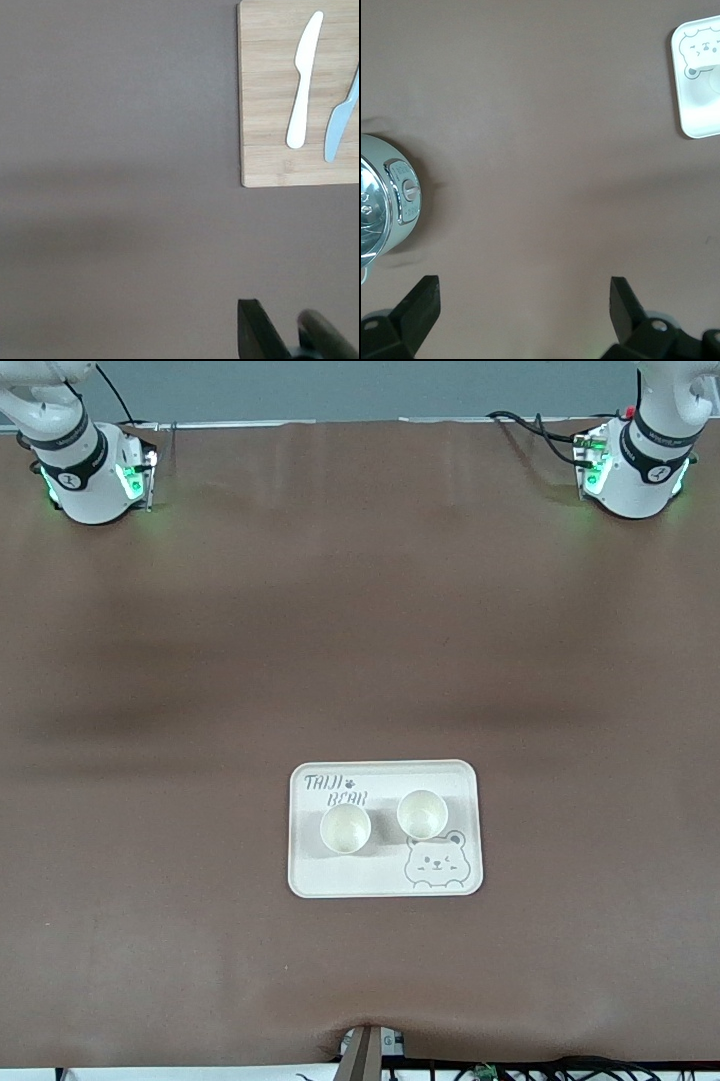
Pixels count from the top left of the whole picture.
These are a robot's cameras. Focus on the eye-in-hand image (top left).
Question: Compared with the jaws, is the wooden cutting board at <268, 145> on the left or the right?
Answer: Right

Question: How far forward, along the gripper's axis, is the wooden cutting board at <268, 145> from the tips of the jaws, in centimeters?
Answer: About 37 centimeters

